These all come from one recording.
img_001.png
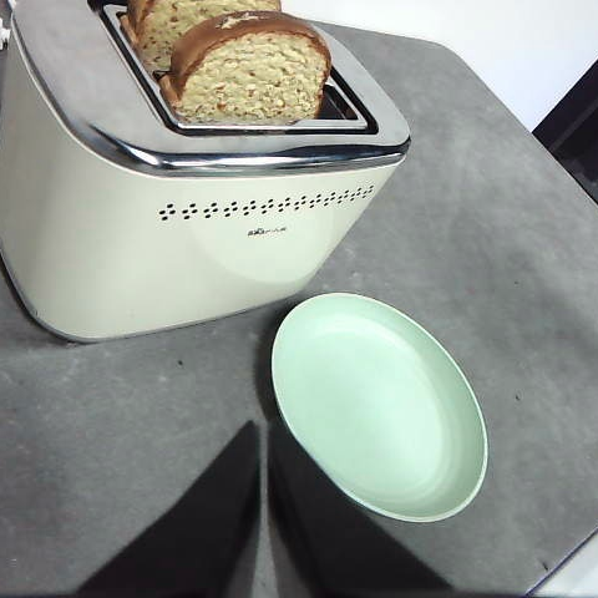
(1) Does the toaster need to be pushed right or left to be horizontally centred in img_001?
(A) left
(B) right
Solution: (B) right
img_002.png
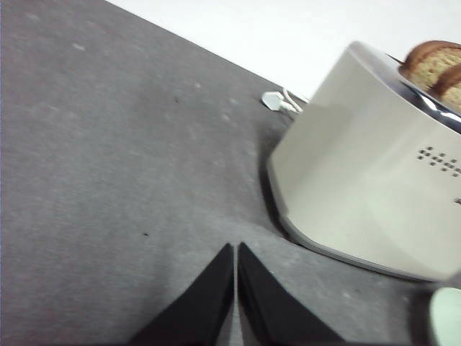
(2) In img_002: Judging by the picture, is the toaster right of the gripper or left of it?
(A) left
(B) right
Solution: (B) right
